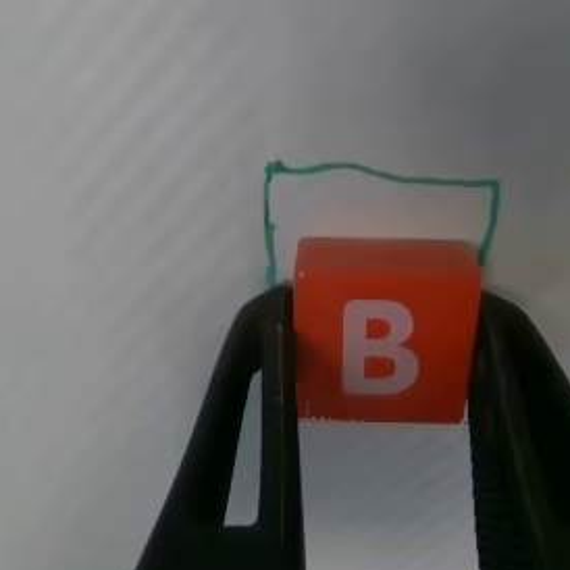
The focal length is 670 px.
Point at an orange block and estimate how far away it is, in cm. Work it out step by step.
Position in the image: (383, 290)
Endpoints: (384, 421), (387, 240)
Span in pixels = √((387 − 384)² + (421 − 240)²) = 181 px
Actual span ≈ 3.1 cm
Depth = focal length × actual span / span in pixels = 670 × 3.1 / 181 = 11.5 cm
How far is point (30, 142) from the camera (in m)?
0.112
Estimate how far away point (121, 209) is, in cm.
11.7
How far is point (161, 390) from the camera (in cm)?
13.4
